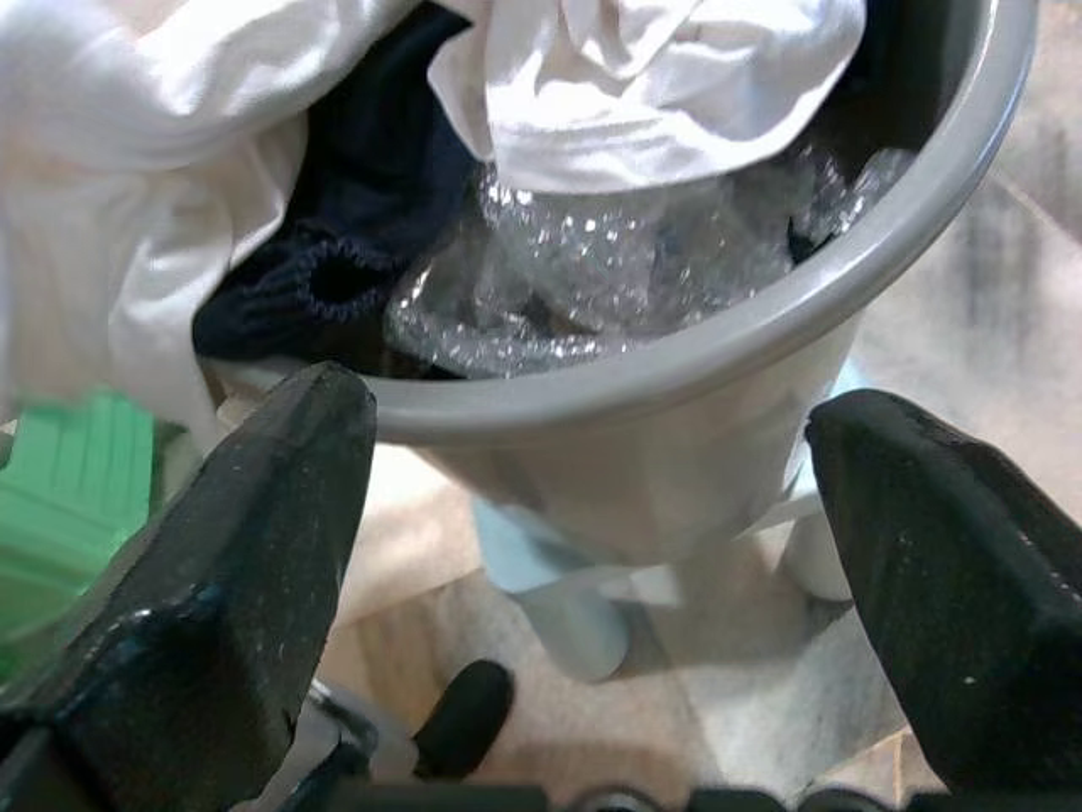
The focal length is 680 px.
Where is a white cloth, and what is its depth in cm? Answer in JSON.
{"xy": [584, 93], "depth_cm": 19.0}
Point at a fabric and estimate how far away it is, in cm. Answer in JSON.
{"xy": [389, 168], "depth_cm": 21.3}
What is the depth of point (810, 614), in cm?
67.1
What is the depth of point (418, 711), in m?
0.75
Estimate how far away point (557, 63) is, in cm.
18.9
